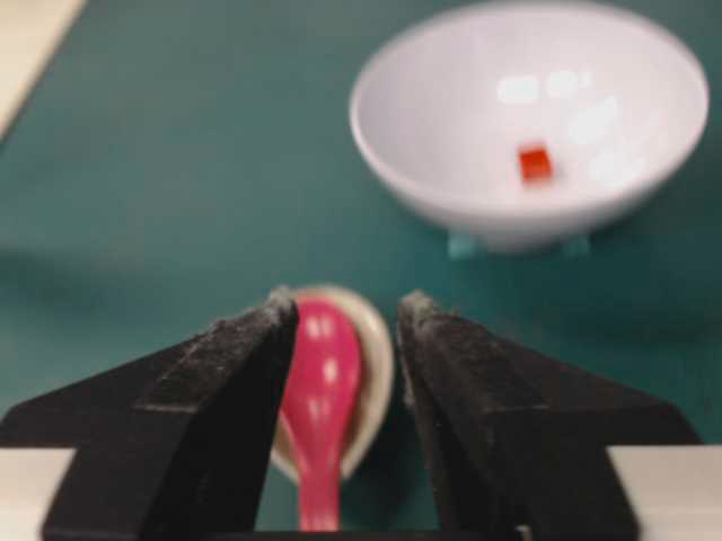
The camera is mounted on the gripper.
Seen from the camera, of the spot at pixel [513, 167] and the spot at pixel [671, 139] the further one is the spot at pixel [513, 167].
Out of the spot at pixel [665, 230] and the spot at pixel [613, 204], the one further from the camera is the spot at pixel [665, 230].
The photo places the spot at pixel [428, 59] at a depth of 38cm.
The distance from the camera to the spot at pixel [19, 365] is 35cm.
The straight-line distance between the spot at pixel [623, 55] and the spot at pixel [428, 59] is 10cm.
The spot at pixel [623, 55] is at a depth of 36cm.
